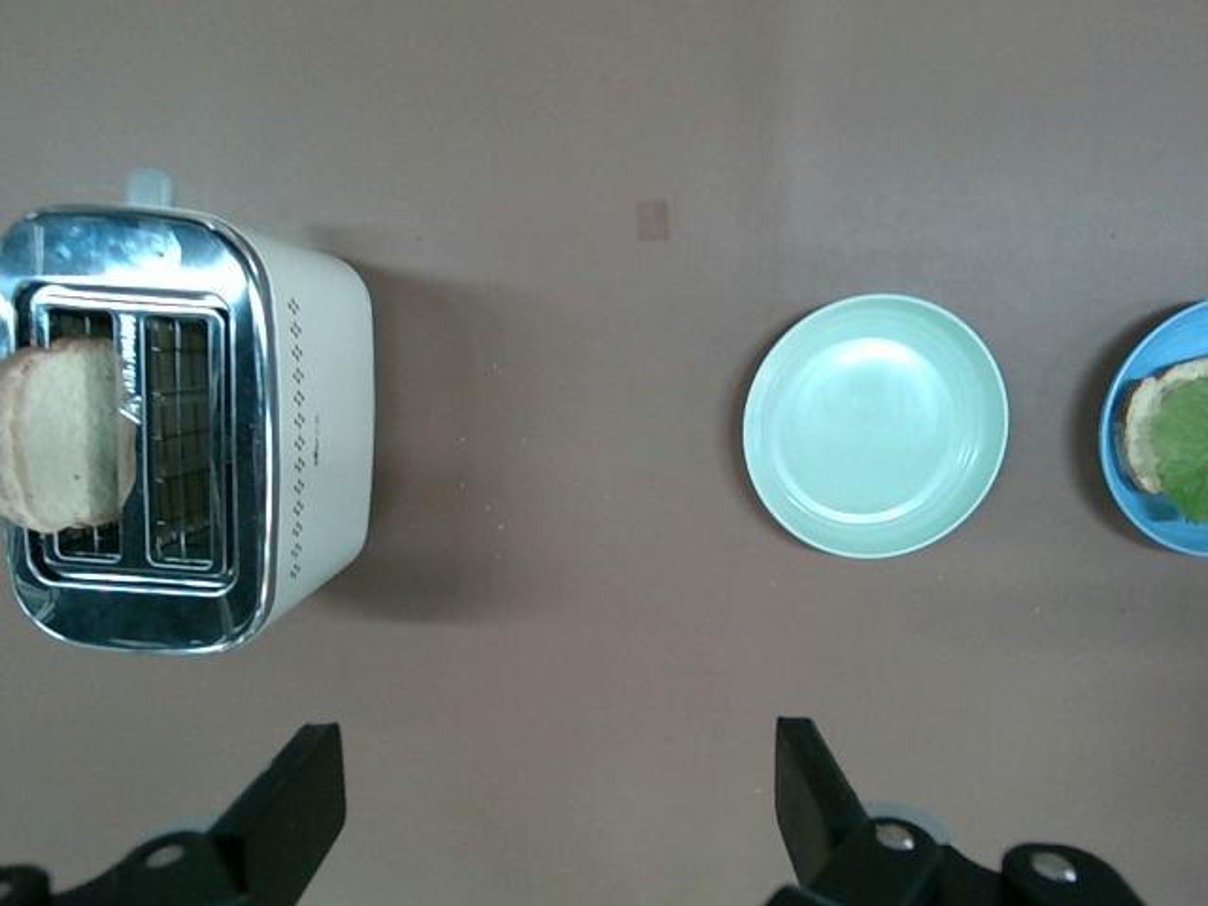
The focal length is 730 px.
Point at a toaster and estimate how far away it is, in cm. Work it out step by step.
Pixel: (240, 331)
Endpoints: (186, 212), (186, 652)
Span in the image = 652 − 212 = 440 px
Physical span ≈ 24.3 cm
Depth = focal length × physical span / span in the image = 730 × 24.3 / 440 = 40.3 cm
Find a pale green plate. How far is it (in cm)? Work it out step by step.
Pixel: (874, 423)
Endpoints: (744, 426), (1006, 426)
Span in the image = 1006 − 744 = 262 px
Physical span ≈ 19.8 cm
Depth = focal length × physical span / span in the image = 730 × 19.8 / 262 = 55.2 cm
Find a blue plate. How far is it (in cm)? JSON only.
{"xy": [1180, 340], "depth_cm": 54.7}
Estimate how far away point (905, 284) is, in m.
0.553
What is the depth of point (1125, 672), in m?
0.594
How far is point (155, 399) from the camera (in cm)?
39.9
